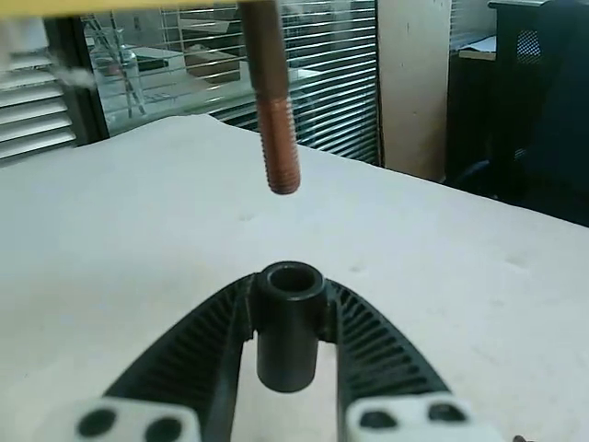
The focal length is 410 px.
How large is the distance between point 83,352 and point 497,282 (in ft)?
0.990

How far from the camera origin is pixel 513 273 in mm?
328

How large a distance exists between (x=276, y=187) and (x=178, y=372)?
5.6cm

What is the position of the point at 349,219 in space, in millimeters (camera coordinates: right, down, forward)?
(45, -2, 417)

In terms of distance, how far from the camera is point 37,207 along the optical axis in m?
0.466

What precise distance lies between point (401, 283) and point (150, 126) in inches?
22.85

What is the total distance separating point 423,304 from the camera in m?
0.300

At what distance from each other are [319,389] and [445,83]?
5.051 feet

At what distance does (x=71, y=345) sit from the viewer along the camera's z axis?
28.6 centimetres

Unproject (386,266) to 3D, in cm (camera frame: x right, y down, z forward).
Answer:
(6.8, 3.7, 34.2)

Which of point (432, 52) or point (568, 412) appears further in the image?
point (432, 52)

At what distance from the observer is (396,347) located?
97mm

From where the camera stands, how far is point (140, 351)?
28.0 centimetres

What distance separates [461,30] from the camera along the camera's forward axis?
1.525 m

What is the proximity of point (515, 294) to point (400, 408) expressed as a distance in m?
0.268

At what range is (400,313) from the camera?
29.2cm

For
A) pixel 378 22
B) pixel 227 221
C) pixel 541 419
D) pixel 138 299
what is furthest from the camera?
pixel 378 22

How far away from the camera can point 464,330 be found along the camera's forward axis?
0.277 m

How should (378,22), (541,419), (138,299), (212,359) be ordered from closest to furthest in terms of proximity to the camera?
(212,359), (541,419), (138,299), (378,22)

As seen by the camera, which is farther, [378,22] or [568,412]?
[378,22]

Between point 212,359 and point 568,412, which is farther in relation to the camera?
point 568,412

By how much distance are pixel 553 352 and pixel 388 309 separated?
0.103 m

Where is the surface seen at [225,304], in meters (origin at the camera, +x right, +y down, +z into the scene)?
(-0.022, 0.023, 0.113)
